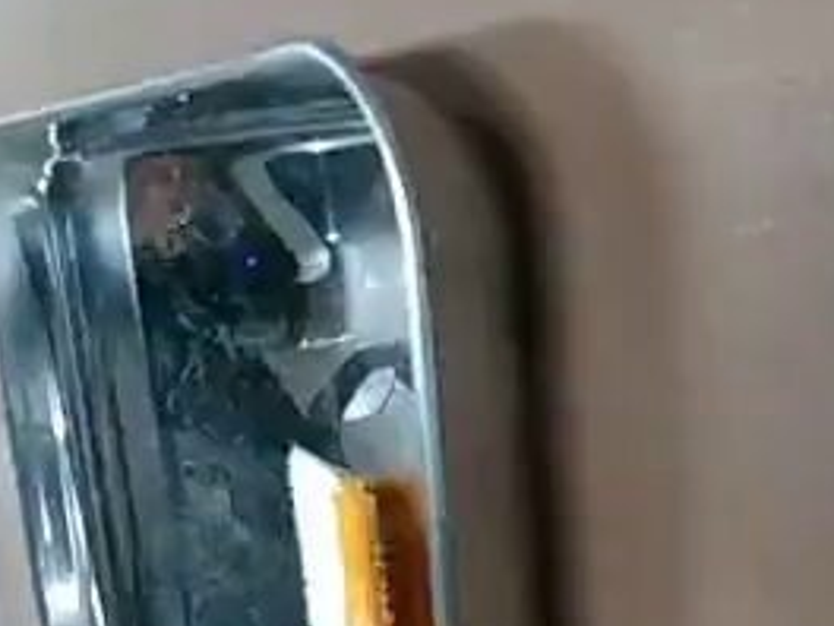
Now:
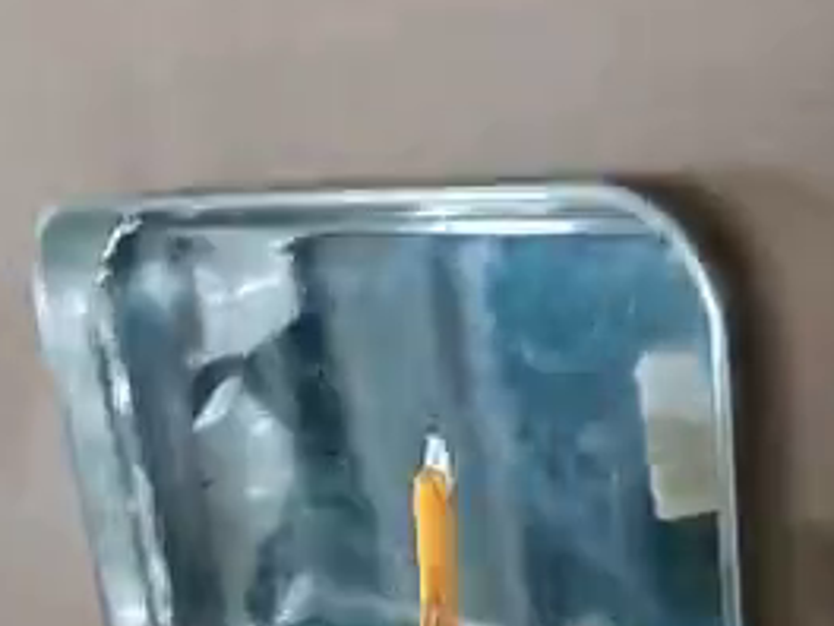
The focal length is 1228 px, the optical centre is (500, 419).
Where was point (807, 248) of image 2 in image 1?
[576, 130]
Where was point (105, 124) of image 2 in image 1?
[49, 49]
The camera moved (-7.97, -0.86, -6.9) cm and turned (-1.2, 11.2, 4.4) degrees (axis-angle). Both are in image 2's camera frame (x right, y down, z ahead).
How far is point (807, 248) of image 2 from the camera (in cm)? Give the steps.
Match in image 1: (576, 130)
Lens distortion: small
With the camera's turn undone = (576, 130) rotated by (1.2, -11.2, -4.4) degrees = (311, 104)
Disparity in x = 311 - 807 = -496 px
Pixels from centre = 311 - 500 = -189 px
Depth = (focal length · move right - pixels from centre · move ahead) / disparity = (1228 · (-7.97) - (-189) · (-6.9)) / (-496) = (-9787.16 - 1304.1) / (-496) = -11091.26 / (-496) = 22.4 cm
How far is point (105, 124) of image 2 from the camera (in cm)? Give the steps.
Match in image 1: (49, 49)
Lens distortion: small
With the camera's turn undone = (49, 49) rotated by (1.2, -11.2, -4.4) degrees = (-285, 31)
Disparity in x = -285 - 105 = -390 px
Pixels from centre = -285 - 500 = -785 px
Depth = (focal length · move right - pixels from centre · move ahead) / disparity = (1228 · (-7.97) - (-785) · (-6.9)) / (-390) = (-9787.16 - 5416.5) / (-390) = -15203.66 / (-390) = 39.0 cm
